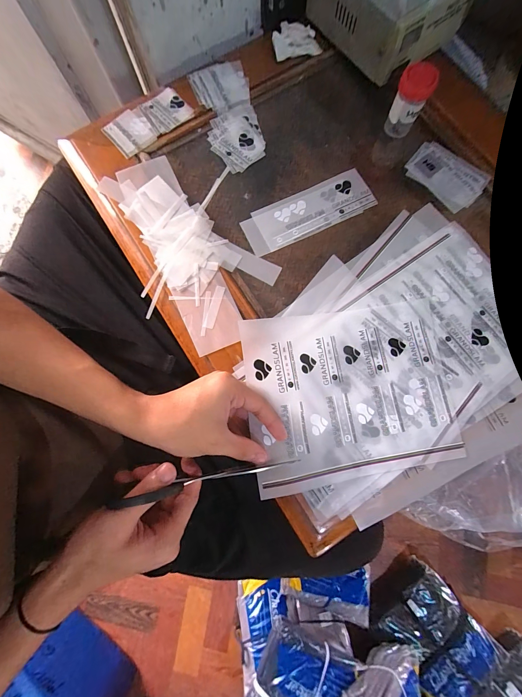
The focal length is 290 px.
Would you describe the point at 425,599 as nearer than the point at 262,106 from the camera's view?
No

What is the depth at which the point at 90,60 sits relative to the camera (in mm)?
477

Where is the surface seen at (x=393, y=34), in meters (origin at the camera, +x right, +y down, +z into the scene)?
(0.157, -0.372, 0.347)

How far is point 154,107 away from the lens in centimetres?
42.2

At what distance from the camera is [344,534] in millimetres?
324

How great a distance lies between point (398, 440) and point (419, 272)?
20.9cm

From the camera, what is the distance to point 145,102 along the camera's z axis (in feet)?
1.397

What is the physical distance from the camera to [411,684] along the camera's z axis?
0.642 metres

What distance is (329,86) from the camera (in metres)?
0.433

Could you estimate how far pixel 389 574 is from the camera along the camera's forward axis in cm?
80.2

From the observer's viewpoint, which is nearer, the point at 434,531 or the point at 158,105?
the point at 158,105

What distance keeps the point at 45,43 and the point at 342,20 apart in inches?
20.30

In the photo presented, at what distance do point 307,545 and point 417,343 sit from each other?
263 mm

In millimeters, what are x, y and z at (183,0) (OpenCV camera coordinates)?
(-101, -453, 382)

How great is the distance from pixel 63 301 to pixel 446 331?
19.60 inches

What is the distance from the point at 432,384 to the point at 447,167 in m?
0.292

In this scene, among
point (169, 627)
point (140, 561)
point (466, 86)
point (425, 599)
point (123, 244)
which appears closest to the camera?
point (140, 561)

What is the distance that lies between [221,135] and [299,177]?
0.407 ft

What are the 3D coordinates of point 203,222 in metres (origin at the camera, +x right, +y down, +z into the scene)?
(-0.077, -0.168, 0.391)

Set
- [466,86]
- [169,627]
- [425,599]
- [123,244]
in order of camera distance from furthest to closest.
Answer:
1. [169,627]
2. [425,599]
3. [466,86]
4. [123,244]

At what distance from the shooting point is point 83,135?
1.382 feet

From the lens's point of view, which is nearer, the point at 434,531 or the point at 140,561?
the point at 140,561

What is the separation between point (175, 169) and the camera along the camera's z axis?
1.366 ft
